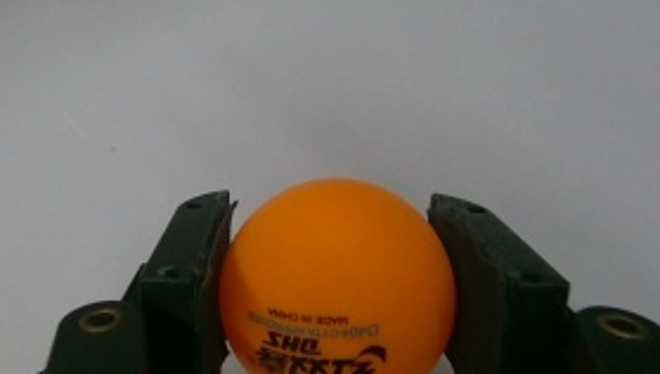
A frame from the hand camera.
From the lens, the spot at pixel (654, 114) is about 166 mm away.
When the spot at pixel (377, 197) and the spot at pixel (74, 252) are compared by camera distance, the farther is the spot at pixel (74, 252).
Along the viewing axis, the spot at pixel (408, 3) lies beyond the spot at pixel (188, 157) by 36 mm.
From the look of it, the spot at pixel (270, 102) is 171 mm from the camera.
